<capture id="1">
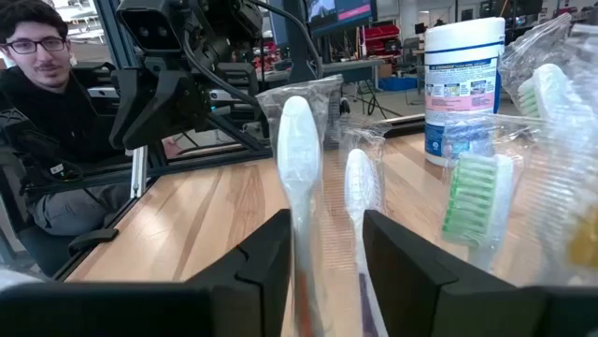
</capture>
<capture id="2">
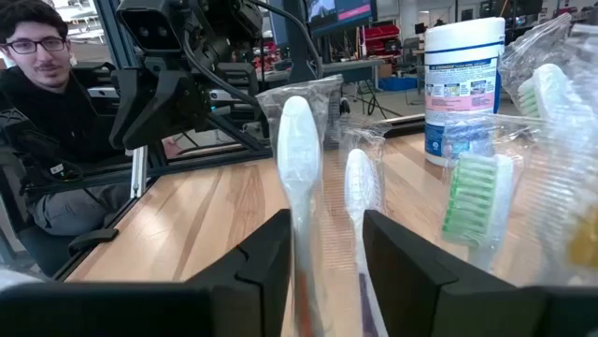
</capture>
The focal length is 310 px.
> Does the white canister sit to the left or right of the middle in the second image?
right
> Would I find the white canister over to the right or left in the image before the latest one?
right
